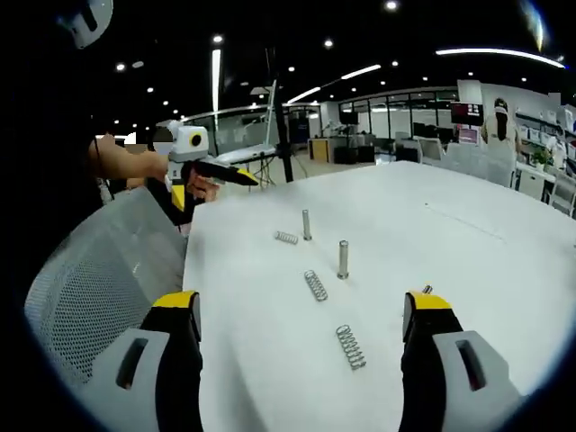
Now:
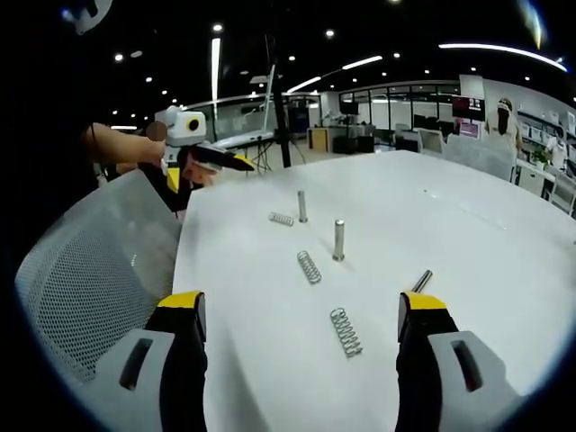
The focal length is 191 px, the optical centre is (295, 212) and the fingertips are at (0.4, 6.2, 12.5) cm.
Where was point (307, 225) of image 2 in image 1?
[311, 243]
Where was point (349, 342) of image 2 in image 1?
[354, 356]
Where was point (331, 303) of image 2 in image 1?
[337, 321]
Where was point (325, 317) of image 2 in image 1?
[331, 333]
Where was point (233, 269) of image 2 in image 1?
[241, 288]
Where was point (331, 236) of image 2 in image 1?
[336, 255]
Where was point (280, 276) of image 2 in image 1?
[287, 295]
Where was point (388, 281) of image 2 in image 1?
[389, 296]
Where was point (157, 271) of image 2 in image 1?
[163, 286]
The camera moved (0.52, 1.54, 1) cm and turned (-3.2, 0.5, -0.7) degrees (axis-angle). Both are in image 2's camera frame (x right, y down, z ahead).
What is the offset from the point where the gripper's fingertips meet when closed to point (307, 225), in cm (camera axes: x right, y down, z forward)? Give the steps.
Match in image 1: (311, 243)
Lens distortion: small
Corrected for the turn = (311, 243) rotated by (3.2, -0.5, 0.7) degrees = (309, 232)
Shift in y = 232 - 225 = 7 px, too small to triangulate
Estimated depth ≈ 34.9 cm
Right of the camera = (x - centre x) * depth / focal length = (307 - 295) * 34.9 / 191 = 2.2 cm
Down from the camera = (y - centre y) * depth / focal length = (225 - 212) * 34.9 / 191 = 2.4 cm
From the fingertips = (right, down, depth) - fingertips = (2.2, 2.4, 34.9) - (0.4, 6.2, 12.5) = (1.8, -3.8, 22.4) cm
Between the fingers? no
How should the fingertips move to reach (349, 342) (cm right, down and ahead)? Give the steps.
Match in image 1: (354, 356)
Lens distortion: too large to triangulate
Estimated depth ≈ 14.2 cm
Right of the camera ≈ 5.0 cm
Down from the camera ≈ 12.0 cm
From the fingertips = (right, down, depth) - fingertips = (5.0, 12.0, 14.2) - (0.4, 6.2, 12.5) = (4.6, 5.8, 1.7) cm
Between the fingers? no
